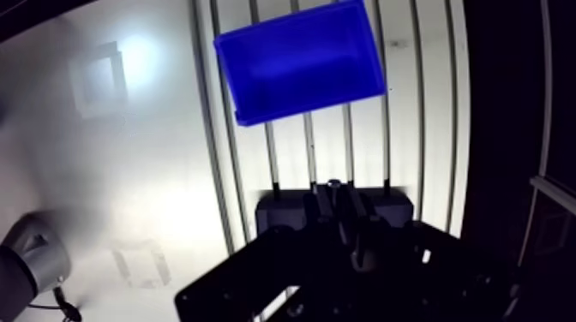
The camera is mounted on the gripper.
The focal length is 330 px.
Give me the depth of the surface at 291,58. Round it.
About 38 cm

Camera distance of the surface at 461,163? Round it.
About 41 cm

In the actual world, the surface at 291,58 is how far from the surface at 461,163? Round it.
About 27 cm

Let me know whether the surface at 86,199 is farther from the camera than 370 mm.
Yes

